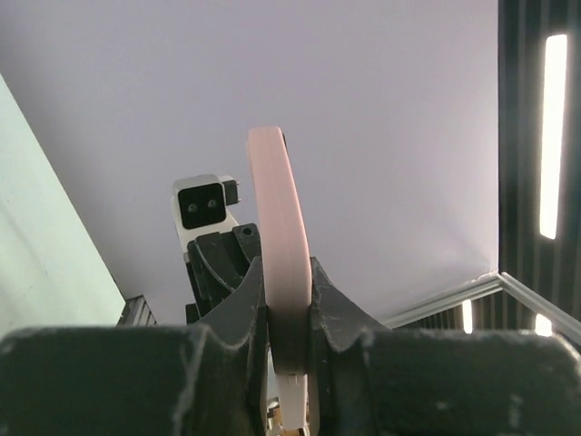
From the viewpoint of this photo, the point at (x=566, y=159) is 1.956m away.
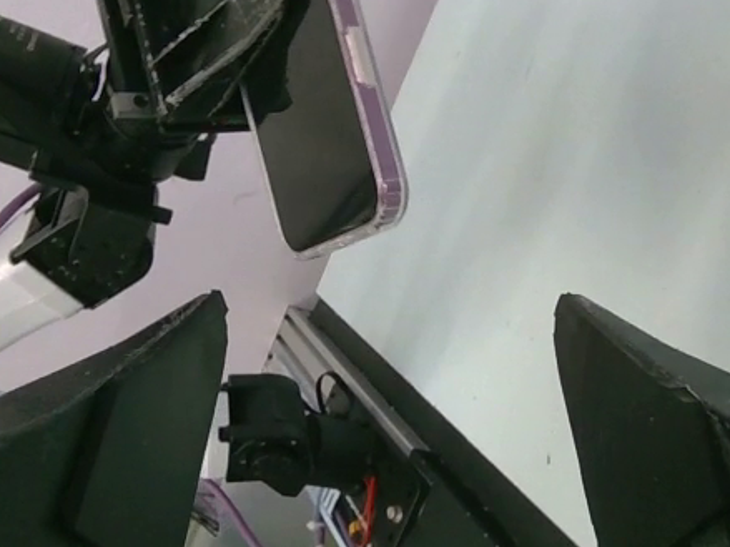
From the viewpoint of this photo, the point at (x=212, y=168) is 0.794m away.
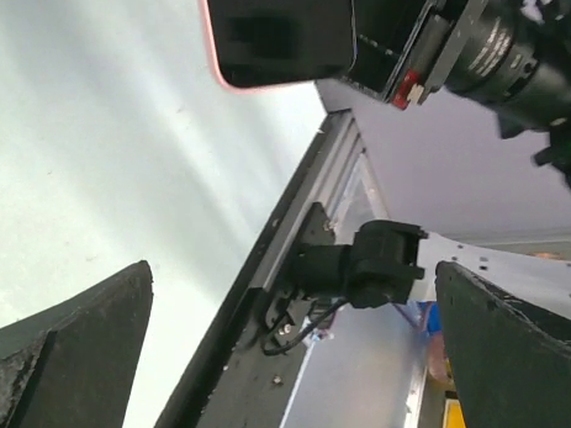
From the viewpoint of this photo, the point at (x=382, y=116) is 0.769m away.
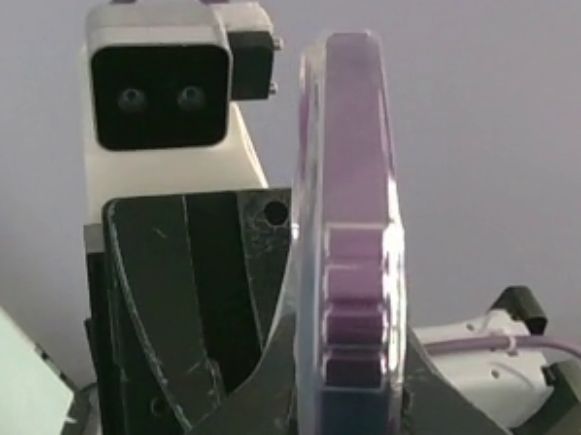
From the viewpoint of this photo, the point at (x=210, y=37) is 0.240m away.
